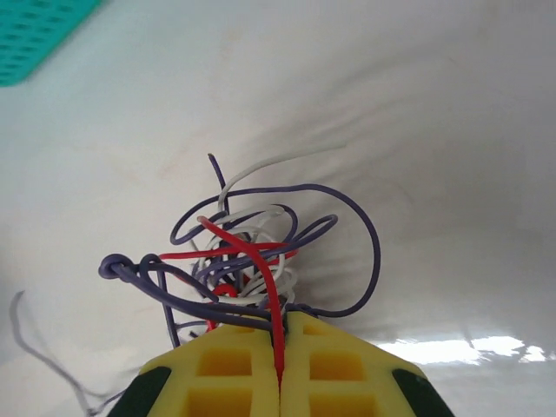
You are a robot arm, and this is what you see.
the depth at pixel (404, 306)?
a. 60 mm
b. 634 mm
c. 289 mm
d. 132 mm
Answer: d. 132 mm
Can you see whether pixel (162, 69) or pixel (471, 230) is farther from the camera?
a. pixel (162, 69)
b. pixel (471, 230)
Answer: a. pixel (162, 69)
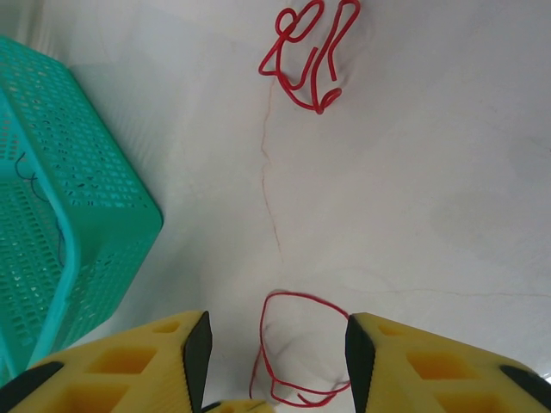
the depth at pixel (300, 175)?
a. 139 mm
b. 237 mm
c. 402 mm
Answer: b. 237 mm
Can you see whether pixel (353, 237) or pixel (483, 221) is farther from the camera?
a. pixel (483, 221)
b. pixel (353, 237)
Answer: b. pixel (353, 237)
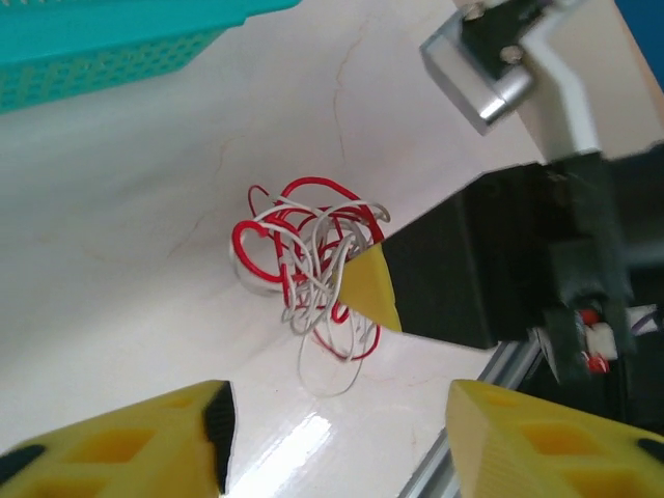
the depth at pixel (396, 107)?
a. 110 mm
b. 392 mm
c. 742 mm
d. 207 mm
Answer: b. 392 mm
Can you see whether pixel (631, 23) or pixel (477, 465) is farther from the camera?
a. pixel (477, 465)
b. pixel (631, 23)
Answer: b. pixel (631, 23)
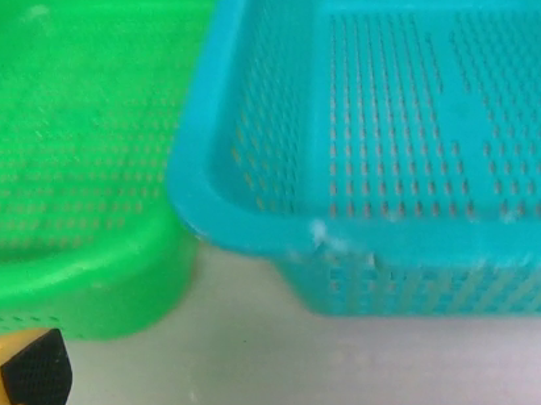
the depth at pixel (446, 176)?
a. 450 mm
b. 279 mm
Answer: b. 279 mm
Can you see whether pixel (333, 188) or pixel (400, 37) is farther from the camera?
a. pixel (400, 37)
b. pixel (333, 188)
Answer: a. pixel (400, 37)
